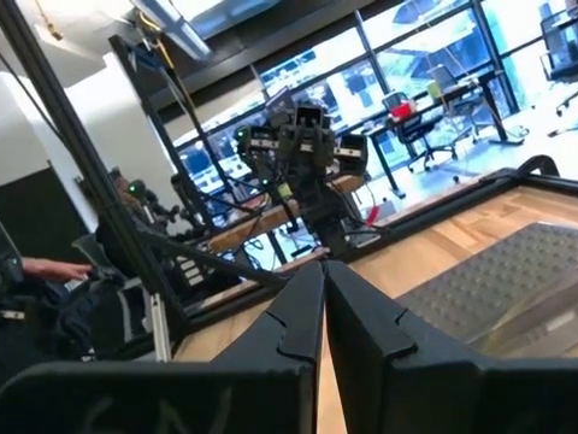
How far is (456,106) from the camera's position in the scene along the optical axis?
422.2cm

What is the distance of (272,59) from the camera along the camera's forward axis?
14.024ft

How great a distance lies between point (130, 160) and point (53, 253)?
1.14 meters

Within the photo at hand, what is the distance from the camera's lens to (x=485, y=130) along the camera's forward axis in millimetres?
4228

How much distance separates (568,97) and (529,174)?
14.094 ft

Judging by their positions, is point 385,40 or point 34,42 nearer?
point 34,42

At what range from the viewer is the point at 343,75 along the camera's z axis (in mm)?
4277

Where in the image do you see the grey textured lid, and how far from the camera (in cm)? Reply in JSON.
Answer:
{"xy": [536, 271], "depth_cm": 35.1}

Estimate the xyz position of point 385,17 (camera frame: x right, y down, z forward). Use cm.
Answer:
(104.4, -214.6, 419.2)

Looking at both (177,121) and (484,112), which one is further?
(484,112)

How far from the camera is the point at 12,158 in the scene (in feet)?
9.94

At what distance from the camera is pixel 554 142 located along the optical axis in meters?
3.57

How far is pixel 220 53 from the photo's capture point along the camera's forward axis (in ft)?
13.78

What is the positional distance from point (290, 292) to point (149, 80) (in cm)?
403.4

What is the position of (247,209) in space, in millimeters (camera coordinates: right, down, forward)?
(-213, -41, 2024)

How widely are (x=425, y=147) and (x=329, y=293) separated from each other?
451.1 cm

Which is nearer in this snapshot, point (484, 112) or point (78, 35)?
point (78, 35)

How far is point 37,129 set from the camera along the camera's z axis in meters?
3.05
